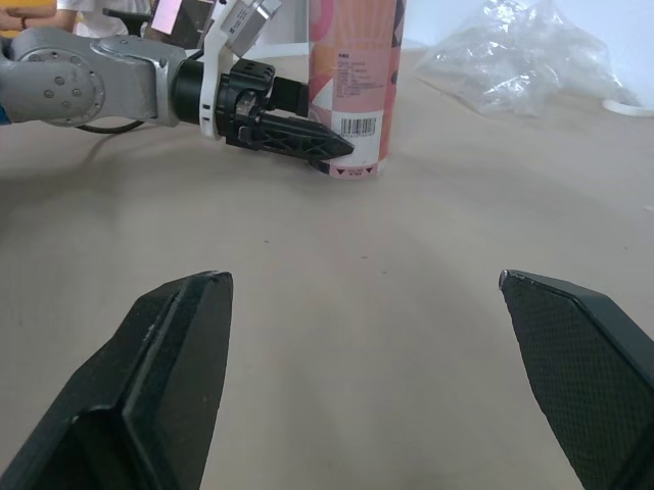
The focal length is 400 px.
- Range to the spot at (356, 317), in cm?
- Roughly 19.3 centimeters.
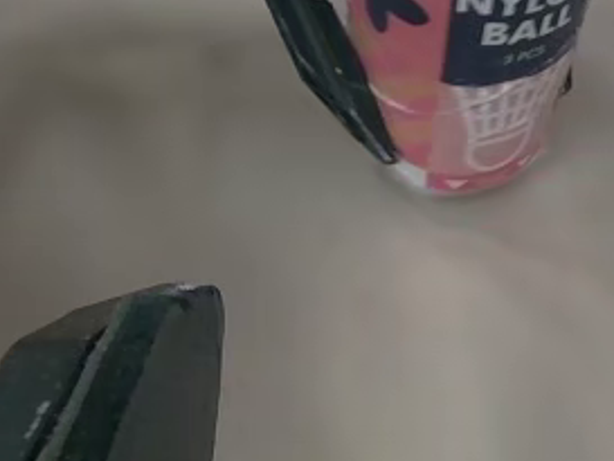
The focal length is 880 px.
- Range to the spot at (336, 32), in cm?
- Roughly 25.5 centimeters.
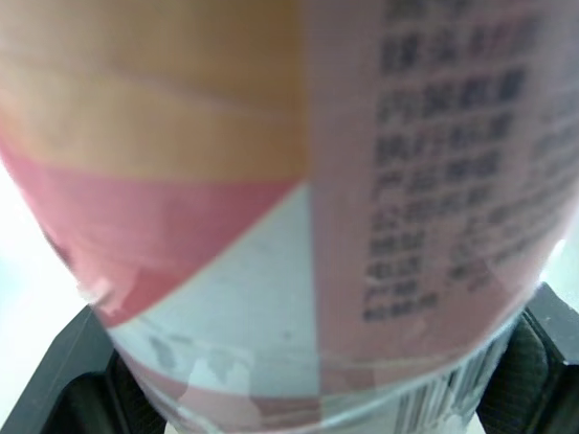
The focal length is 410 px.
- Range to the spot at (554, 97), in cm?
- Roughly 6.5 centimeters.
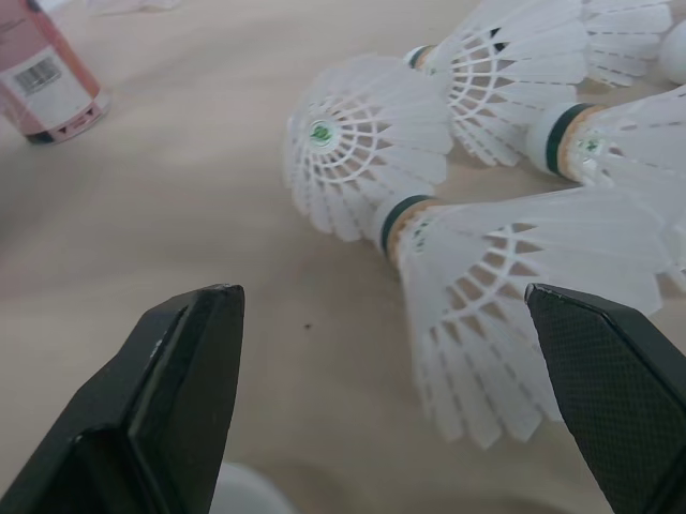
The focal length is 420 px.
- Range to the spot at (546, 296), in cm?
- Roughly 9.2 centimeters.
